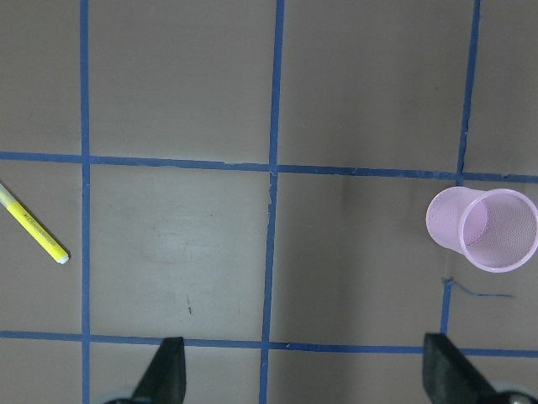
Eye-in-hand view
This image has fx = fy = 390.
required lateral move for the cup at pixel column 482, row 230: Right.
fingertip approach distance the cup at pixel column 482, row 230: 35.4 centimeters.
